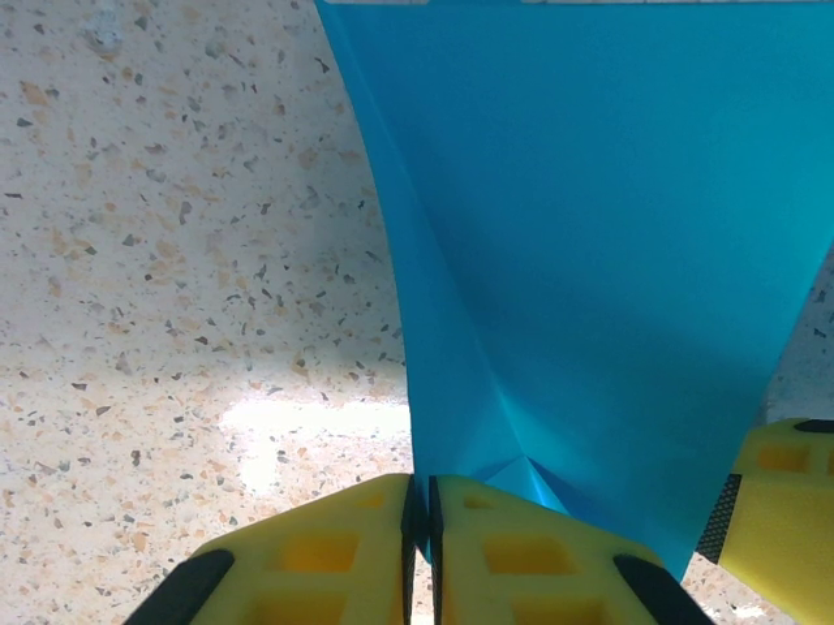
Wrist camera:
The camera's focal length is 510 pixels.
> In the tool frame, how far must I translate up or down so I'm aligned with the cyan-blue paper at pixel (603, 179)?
50 mm up.
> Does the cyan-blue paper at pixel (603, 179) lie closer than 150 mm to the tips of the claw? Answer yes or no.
Yes.
